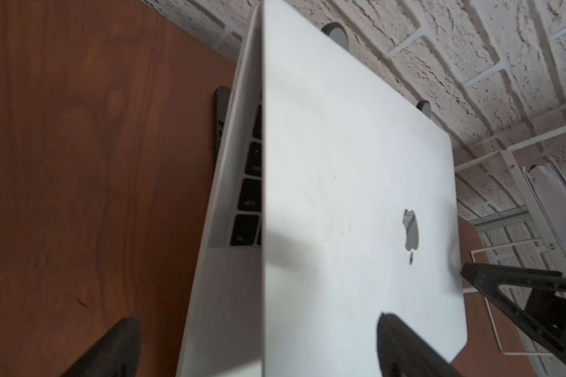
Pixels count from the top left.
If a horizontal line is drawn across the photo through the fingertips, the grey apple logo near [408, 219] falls above it.
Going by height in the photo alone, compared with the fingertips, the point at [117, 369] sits lower.
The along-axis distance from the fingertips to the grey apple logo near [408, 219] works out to 4 in.
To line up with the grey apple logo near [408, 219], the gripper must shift right.
